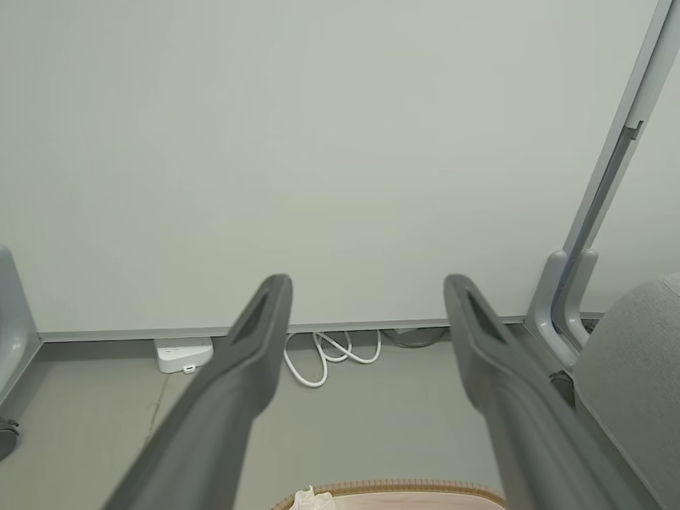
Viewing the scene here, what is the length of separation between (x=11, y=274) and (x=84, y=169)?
8.38 inches

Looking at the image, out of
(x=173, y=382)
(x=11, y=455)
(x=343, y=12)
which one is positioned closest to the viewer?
(x=343, y=12)

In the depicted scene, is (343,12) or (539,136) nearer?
(343,12)

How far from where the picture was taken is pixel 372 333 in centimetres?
88.7

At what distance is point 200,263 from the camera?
0.68 m

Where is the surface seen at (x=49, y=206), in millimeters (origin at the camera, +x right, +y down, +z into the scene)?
(-406, -68, 609)

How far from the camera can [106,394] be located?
2.309 feet

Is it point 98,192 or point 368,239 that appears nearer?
point 98,192

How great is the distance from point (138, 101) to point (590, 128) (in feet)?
2.26

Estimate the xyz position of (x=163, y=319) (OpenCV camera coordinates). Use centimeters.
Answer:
(-29.7, 11.0, 72.7)

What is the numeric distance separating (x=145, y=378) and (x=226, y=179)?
38.5 centimetres

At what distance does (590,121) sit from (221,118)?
1.910ft

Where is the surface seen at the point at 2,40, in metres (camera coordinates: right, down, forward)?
(-0.396, -0.253, 0.505)

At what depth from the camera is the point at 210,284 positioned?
705mm

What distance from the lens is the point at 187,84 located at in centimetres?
55.4

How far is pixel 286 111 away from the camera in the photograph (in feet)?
1.92

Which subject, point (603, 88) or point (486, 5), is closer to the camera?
point (486, 5)

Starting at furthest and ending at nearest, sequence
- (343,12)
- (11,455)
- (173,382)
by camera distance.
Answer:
(173,382), (11,455), (343,12)

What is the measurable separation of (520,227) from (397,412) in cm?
40.3

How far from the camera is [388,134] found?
2.031 ft

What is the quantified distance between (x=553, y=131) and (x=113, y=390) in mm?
848

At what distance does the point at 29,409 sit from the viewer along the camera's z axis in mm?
668

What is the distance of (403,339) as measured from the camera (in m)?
0.87
